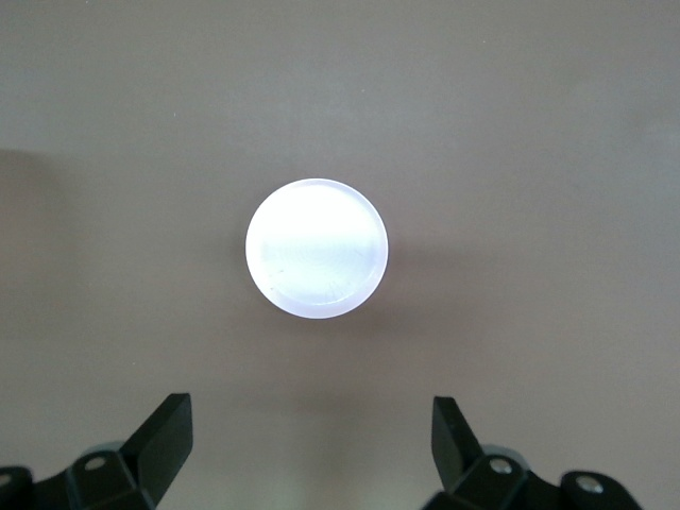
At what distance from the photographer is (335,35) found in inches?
19.89

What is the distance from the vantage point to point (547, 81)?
516 mm

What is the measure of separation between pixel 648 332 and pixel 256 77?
0.642m

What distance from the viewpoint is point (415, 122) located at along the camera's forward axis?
525 millimetres

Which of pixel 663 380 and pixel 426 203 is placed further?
pixel 663 380

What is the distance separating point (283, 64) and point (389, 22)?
14.0 cm

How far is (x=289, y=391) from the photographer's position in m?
0.595

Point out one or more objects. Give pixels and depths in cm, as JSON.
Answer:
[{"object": "pale pink plate", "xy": [318, 248], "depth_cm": 55.1}]

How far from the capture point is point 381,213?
547 millimetres

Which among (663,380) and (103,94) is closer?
(103,94)

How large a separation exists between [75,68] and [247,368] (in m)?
0.449

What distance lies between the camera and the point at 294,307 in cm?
56.0

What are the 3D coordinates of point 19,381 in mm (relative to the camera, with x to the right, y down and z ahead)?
(-468, 182, 590)

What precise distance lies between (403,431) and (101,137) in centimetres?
58.3

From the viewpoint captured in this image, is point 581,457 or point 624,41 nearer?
point 624,41

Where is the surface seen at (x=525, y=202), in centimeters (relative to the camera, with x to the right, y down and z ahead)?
(24.3, -7.2, 54.5)

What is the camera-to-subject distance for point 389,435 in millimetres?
609

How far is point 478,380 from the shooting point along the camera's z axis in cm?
59.3
